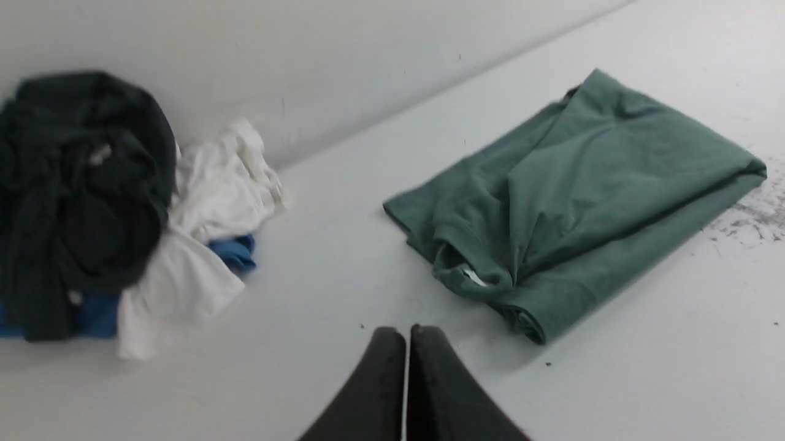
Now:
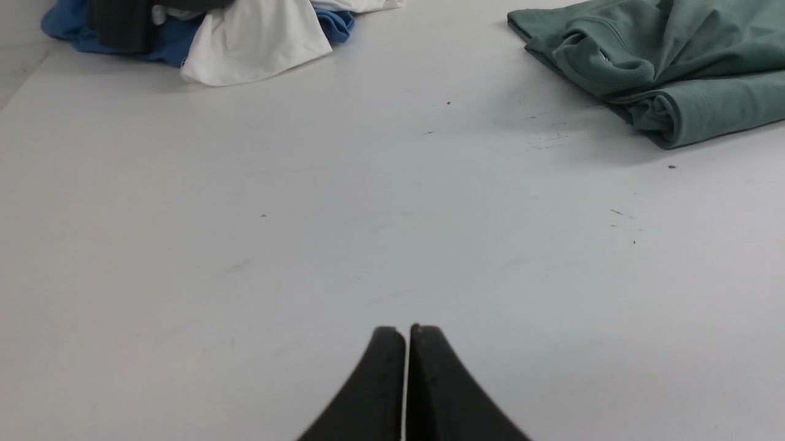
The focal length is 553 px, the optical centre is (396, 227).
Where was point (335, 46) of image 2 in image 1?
[245, 279]
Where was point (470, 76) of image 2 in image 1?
[371, 287]
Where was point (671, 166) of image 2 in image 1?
[548, 364]
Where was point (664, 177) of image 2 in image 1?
[544, 376]
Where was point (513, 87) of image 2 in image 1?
[408, 293]
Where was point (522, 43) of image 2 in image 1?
[403, 235]
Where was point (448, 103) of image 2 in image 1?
[359, 327]
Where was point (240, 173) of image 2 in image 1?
out of view
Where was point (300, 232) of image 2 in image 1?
out of view
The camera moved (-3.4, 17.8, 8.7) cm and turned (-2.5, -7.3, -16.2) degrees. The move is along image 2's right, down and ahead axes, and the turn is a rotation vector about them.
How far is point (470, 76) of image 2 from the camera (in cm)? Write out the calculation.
Match in image 1: (371, 287)
Lens distortion: small
Corrected for the turn = (371, 287) rotated by (2.5, 7.3, 16.2) degrees = (428, 264)
Disparity in y = 264 - 76 = 188 px
Pixels from centre = 264 - 227 = 37 px
Depth = (focal length * move down - pixels from centre * move ahead) / disparity = (553 * 17.8 - 37 * 8.7) / 188 = (9843.4 - 321.9) / 188 = 9521.5 / 188 = 50.6 cm
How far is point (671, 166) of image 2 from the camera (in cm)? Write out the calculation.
Match in image 1: (548, 364)
Lens distortion: small
Corrected for the turn = (548, 364) rotated by (2.5, 7.3, 16.2) degrees = (581, 392)
Disparity in y = 392 - 166 = 226 px
Pixels from centre = 392 - 227 = 165 px
Depth = (focal length * move down - pixels from centre * move ahead) / disparity = (553 * 17.8 - 165 * 8.7) / 226 = (9843.4 - 1435.5) / 226 = 8407.9 / 226 = 37.2 cm
